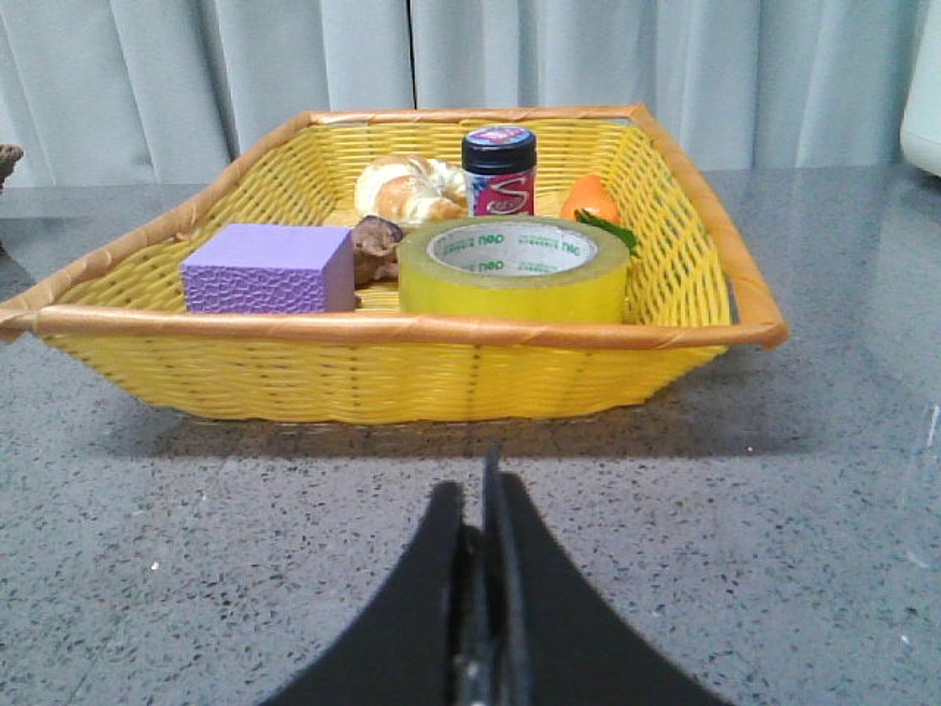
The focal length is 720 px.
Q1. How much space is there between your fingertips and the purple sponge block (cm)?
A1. 23 centimetres.

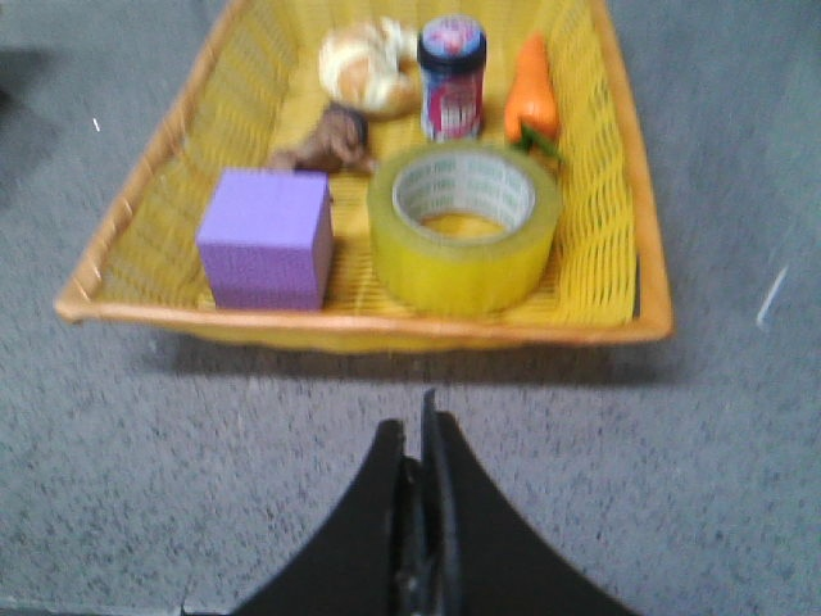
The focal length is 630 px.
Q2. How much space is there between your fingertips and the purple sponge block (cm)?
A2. 23 centimetres.

